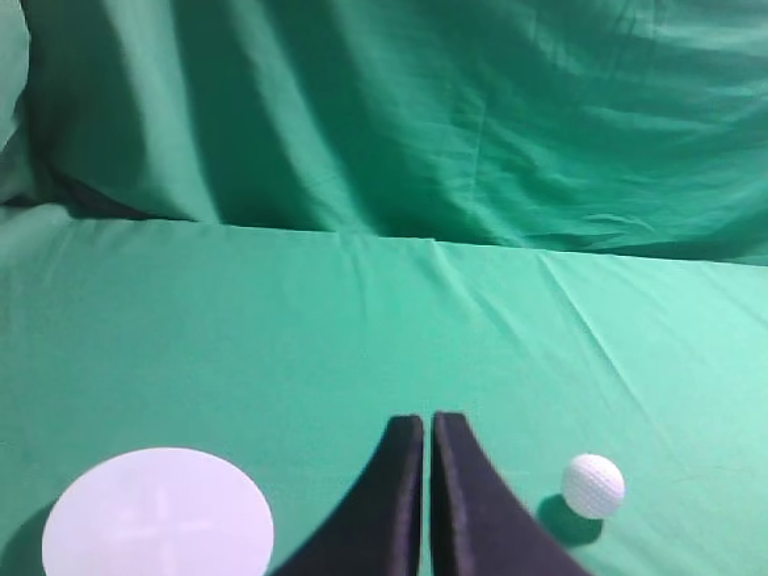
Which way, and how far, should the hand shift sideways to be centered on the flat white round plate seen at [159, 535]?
14.6 centimeters to the left
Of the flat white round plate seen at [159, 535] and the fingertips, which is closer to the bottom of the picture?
the flat white round plate seen at [159, 535]
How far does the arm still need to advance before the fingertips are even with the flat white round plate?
around 18.3 centimeters
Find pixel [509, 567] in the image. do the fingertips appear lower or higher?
higher
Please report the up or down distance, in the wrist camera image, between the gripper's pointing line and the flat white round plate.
17.9 centimeters down
